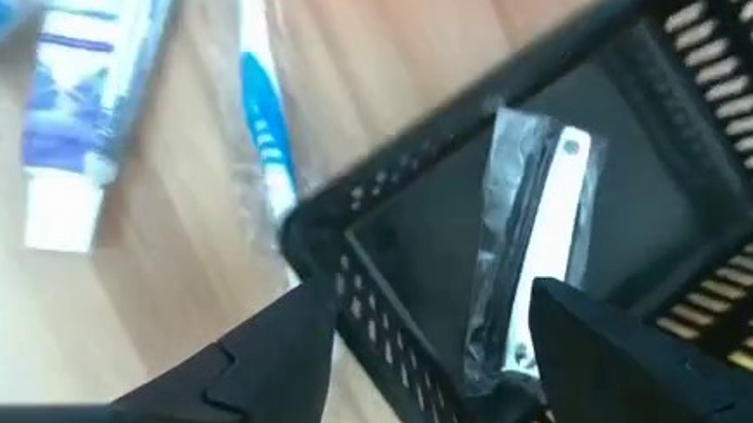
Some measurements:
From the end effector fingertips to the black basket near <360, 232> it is 0.07 metres.
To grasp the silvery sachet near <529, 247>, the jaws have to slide right.
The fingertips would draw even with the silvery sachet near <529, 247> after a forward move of 0.06 metres.
